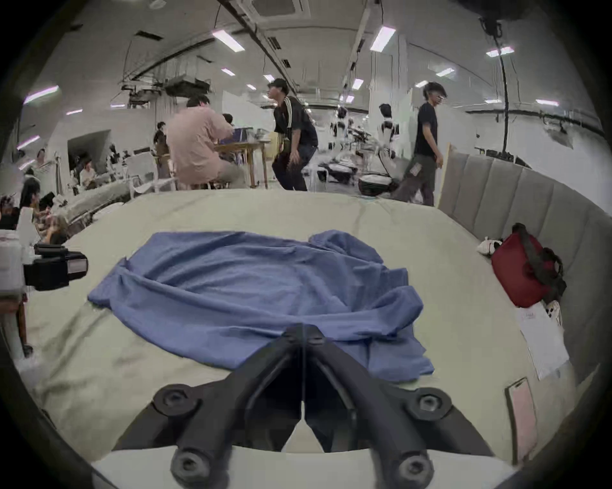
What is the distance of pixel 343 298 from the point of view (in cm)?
28.0

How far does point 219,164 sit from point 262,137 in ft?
2.40

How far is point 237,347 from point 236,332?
24 millimetres

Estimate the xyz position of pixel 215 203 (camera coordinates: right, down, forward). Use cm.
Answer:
(-38.6, -17.6, 70.6)

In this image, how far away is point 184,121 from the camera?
1.01 metres

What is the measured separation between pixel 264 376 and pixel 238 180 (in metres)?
1.81

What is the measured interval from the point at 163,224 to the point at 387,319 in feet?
2.31

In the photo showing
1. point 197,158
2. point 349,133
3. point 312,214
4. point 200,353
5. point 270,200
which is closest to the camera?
point 200,353

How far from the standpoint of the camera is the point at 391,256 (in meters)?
0.42

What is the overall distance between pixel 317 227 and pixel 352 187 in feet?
10.08

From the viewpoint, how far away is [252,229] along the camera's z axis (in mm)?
504

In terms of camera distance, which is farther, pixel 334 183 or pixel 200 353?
pixel 334 183

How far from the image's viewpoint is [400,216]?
0.68m

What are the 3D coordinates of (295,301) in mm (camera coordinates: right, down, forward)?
(-17, 92, 284)

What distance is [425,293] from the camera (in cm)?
30.6

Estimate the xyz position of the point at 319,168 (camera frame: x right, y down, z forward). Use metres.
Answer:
(0.243, -1.422, 3.241)

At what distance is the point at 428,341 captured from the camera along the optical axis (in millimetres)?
215

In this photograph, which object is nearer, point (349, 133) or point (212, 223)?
point (212, 223)

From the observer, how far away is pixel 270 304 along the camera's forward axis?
0.28 metres

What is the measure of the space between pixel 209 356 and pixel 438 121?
11.141 ft

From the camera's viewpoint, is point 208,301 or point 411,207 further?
point 411,207

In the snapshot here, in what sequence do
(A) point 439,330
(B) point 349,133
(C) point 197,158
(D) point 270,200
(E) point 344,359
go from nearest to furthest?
(E) point 344,359 → (A) point 439,330 → (D) point 270,200 → (C) point 197,158 → (B) point 349,133

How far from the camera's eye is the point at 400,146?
107.94 inches
